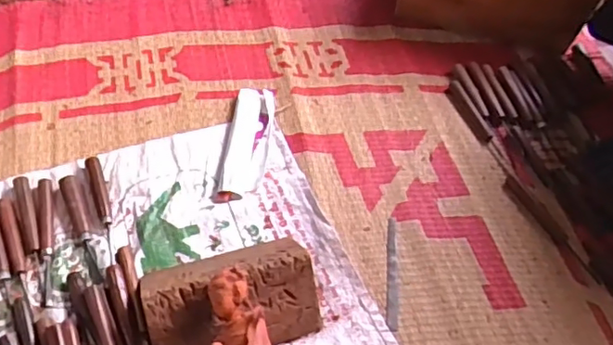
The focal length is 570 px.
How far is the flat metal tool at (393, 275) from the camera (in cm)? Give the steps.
Edges: (392, 217), (392, 331)
True size parallel to the image plane ≈ 15.5 cm
Size in pixels = 331 - 217 = 114 px
Distance from the camera = focal length * true size / size in pixels = 570 * 15.5 / 114 = 77.5 cm
